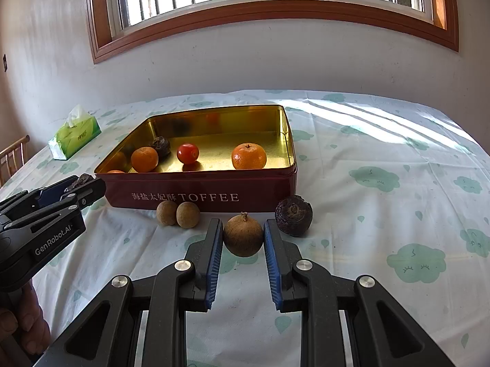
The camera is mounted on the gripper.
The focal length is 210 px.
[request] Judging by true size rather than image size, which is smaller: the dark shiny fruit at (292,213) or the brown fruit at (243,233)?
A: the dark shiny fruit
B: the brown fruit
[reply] B
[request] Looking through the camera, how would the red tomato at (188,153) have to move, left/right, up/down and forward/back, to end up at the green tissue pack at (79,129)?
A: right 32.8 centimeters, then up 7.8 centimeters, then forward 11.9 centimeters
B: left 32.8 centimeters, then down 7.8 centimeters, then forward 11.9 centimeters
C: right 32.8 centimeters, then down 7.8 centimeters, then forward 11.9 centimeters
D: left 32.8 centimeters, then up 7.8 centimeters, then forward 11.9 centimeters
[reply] D
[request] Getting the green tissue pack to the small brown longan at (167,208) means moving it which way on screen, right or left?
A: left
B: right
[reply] B
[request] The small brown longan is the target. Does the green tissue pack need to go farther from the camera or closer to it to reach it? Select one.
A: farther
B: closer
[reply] B
